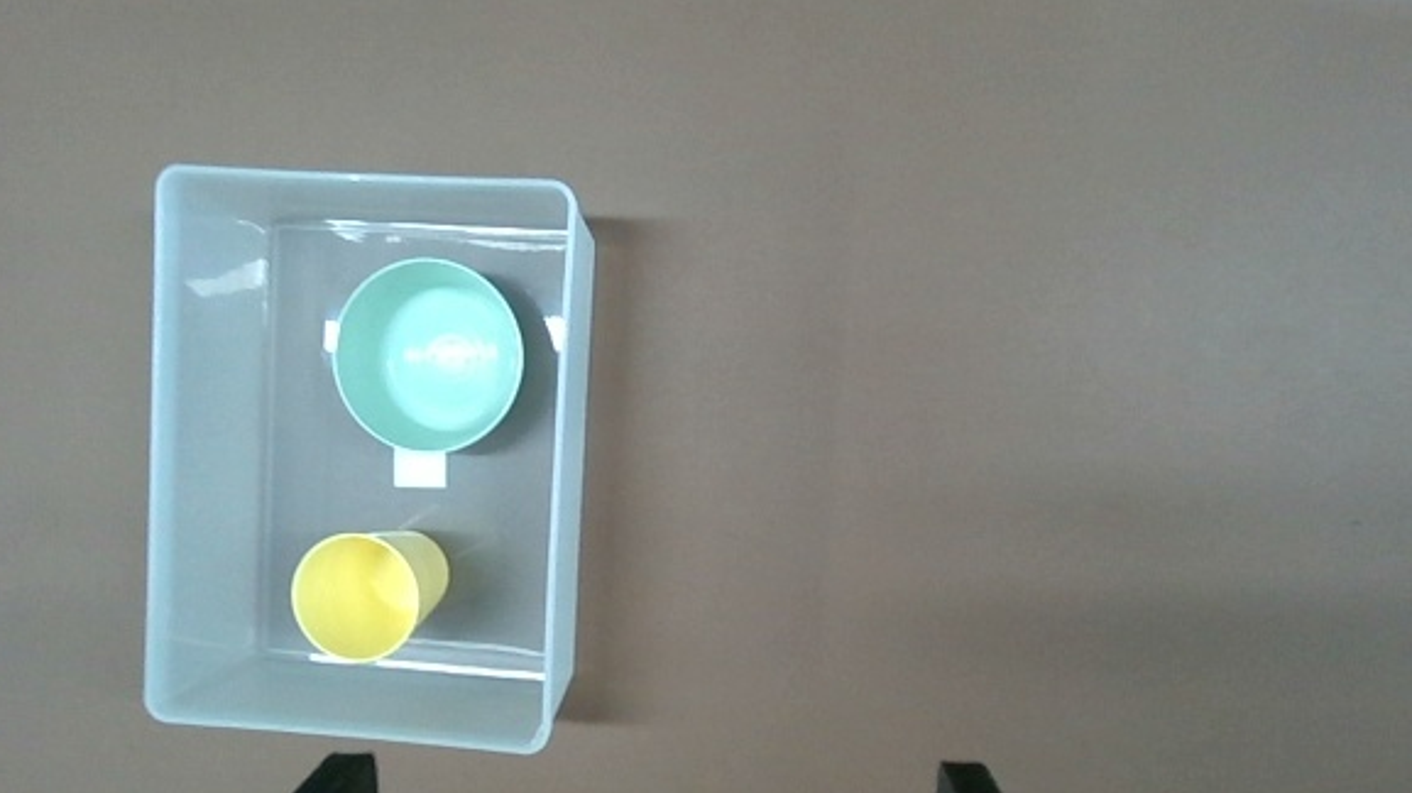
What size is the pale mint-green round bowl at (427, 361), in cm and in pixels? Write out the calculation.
Physical size: about 12.2 cm
Opposite edges: (428, 260), (428, 451)
Size in pixels = 451 - 260 = 191 px
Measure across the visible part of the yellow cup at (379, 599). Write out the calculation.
Physical size: about 7.9 cm
Opposite edges: (320, 540), (412, 632)
Size in pixels = sqrt((412 - 320)^2 + (632 - 540)^2) = 130 px
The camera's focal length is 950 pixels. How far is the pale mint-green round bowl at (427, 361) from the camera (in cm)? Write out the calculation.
Depth = focal length * physical size / size in pixels = 950 * 12.2 / 191 = 60.7 cm
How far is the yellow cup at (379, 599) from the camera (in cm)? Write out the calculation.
Depth = focal length * physical size / size in pixels = 950 * 7.9 / 130 = 57.7 cm
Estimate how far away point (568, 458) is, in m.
0.563
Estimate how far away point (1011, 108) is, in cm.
59.5
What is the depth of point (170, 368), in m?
0.548
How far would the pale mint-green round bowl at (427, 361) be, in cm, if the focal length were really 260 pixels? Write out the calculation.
Depth = focal length * physical size / size in pixels = 260 * 12.2 / 191 = 16.6 cm
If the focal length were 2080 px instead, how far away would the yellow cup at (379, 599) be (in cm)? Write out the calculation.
Depth = focal length * physical size / size in pixels = 2080 * 7.9 / 130 = 126.4 cm
